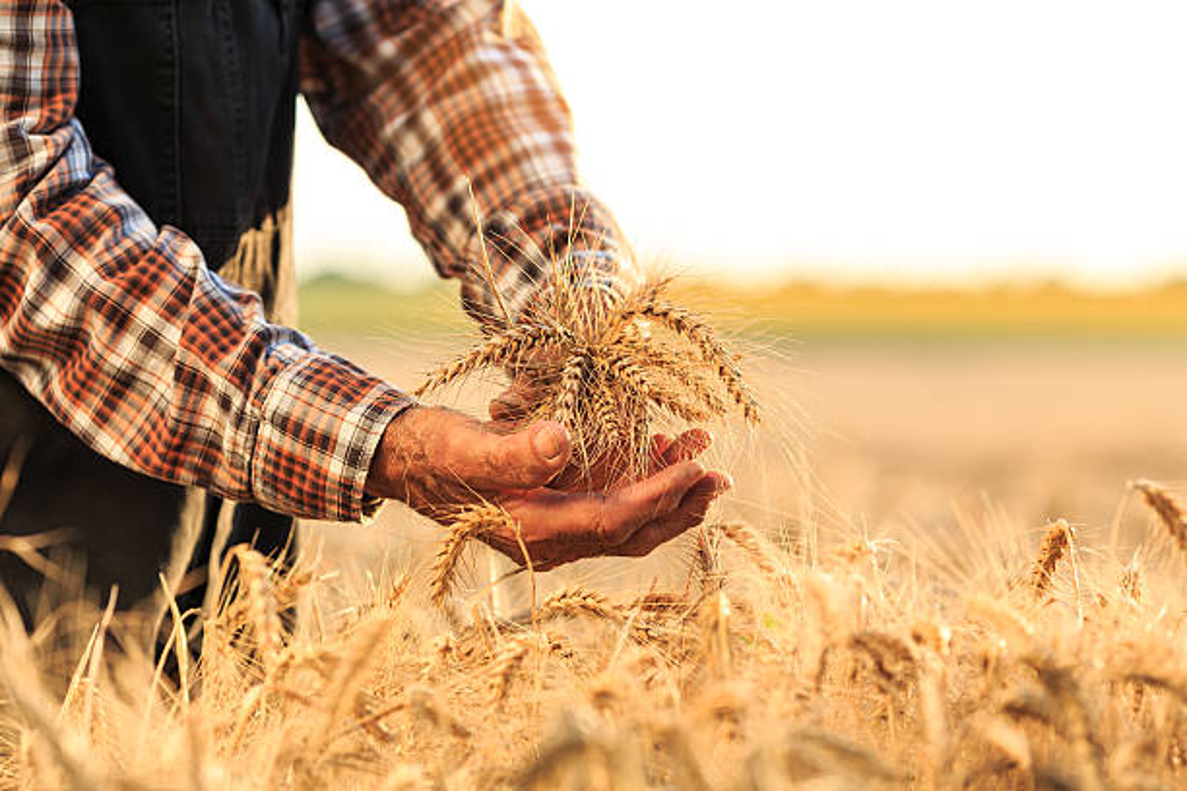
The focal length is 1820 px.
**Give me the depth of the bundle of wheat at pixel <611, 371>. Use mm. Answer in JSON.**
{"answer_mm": 945}

